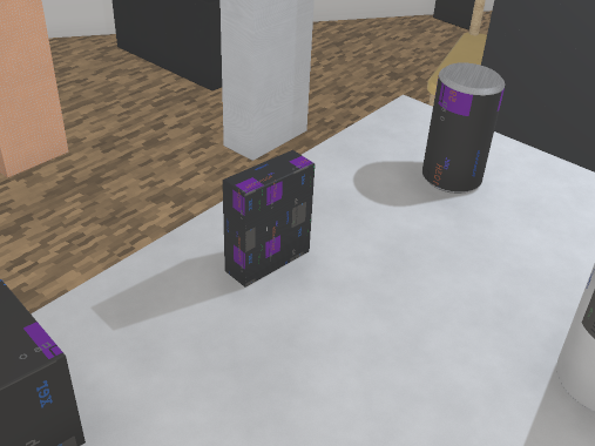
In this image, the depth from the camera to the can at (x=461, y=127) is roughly 66.0 cm.
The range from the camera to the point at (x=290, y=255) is 60.9 cm.
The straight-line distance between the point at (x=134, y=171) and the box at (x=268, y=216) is 161.7 cm.
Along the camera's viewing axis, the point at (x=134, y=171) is 210.7 cm out.
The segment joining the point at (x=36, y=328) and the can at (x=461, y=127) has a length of 41.7 cm.
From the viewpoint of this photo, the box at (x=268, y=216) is 56.1 cm away.
